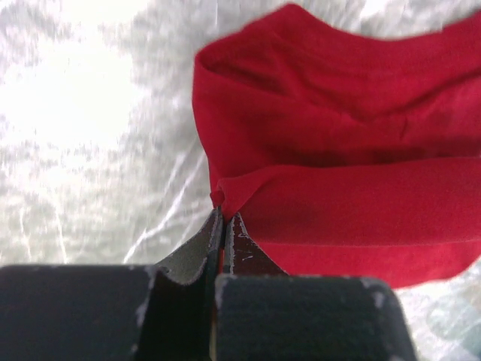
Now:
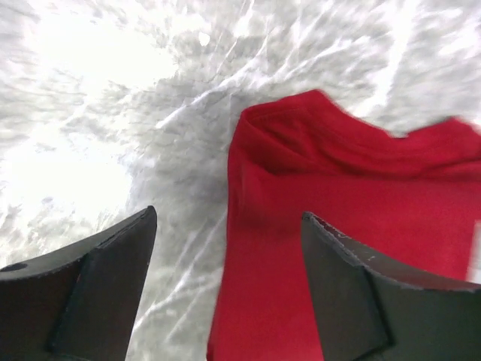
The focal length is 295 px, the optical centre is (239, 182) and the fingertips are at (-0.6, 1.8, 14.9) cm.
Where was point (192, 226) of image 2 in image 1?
[180, 147]
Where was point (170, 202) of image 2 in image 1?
[151, 118]
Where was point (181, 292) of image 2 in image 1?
[173, 219]
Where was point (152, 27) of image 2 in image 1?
out of view
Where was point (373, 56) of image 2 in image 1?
out of view
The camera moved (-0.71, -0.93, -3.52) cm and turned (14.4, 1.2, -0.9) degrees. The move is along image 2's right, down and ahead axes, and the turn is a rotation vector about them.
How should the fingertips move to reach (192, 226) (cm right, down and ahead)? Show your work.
Match in image 1: (180, 147)
Lens distortion: small
Without the rotation = (180, 147) rotated by (-14.4, -1.2, 0.9) degrees = (173, 221)
Shift in x = 173 - 192 = -19 px
Pixels from centre = 173 - 239 = -66 px
Depth = (focal length * move right - pixels from centre * move ahead) / shift = (295 * (-0.71) - (-66) * (-3.52)) / (-19) = (-209.45 - 232.32) / (-19) = -441.77 / (-19) = 23.3 cm
Right of the camera = (x - centre x) * depth / focal length = (192 - 239) * 23.3 / 295 = -3.7 cm
Down from the camera = (y - centre y) * depth / focal length = (226 - 182) * 23.3 / 295 = 3.5 cm
From the fingertips = (right, down, depth) - fingertips = (-3.7, 3.5, 23.3) - (-0.6, 1.8, 14.9) = (-3.1, 1.7, 8.4) cm
Would the fingertips close on that exact spot? no
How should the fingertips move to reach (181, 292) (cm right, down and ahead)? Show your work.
Match in image 1: (173, 219)
Lens distortion: small
Without the rotation = (173, 219) rotated by (-14.4, -1.2, 0.9) degrees = (161, 298)
Shift in x = 161 - 181 = -20 px
Pixels from centre = 161 - 239 = -78 px
Depth = (focal length * move right - pixels from centre * move ahead) / shift = (295 * (-0.71) - (-78) * (-3.52)) / (-20) = (-209.45 - 274.56) / (-20) = -484.01 / (-20) = 24.2 cm
Right of the camera = (x - centre x) * depth / focal length = (181 - 239) * 24.2 / 295 = -4.8 cm
Down from the camera = (y - centre y) * depth / focal length = (292 - 182) * 24.2 / 295 = 9.0 cm
From the fingertips = (right, down, depth) - fingertips = (-4.8, 9.0, 24.2) - (-0.6, 1.8, 14.9) = (-4.2, 7.2, 9.3) cm
Would the fingertips close on that exact spot? no
